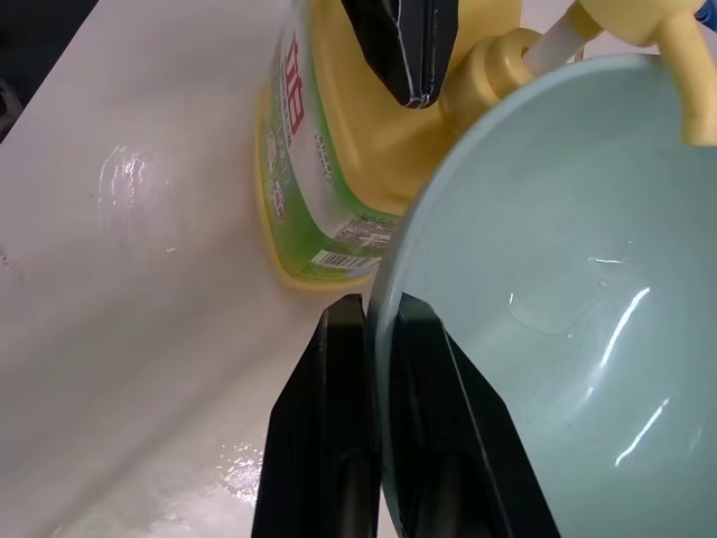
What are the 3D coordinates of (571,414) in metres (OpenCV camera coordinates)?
(0.069, 0.046, 0.137)

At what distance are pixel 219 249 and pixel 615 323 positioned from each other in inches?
8.04

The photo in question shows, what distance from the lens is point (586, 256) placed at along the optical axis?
13.1 cm

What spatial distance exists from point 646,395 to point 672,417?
0.033 ft

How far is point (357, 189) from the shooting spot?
148mm

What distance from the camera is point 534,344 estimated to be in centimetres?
13.4

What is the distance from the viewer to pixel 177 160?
0.267 metres

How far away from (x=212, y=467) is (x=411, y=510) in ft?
0.638

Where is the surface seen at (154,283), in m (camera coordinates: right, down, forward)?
(-0.110, 0.008, 0.244)

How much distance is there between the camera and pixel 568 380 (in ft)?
0.451

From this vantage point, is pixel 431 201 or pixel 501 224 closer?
pixel 431 201

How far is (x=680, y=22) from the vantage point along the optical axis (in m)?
0.079

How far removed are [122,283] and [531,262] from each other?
21.0 cm

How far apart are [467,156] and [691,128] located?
1.73 inches

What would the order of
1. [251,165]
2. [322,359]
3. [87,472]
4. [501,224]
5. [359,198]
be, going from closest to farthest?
[322,359]
[501,224]
[359,198]
[87,472]
[251,165]

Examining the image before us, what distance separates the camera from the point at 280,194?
0.219 meters

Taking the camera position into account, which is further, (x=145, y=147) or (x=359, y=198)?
(x=145, y=147)

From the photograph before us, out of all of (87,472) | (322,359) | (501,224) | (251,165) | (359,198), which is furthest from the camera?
(251,165)

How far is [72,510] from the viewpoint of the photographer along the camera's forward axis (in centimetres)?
20.6

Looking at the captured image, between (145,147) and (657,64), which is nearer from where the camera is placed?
(657,64)

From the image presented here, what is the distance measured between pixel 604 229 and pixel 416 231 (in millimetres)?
82

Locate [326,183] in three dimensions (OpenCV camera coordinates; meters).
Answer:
(-0.010, -0.031, 0.161)

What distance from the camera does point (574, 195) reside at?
121 mm
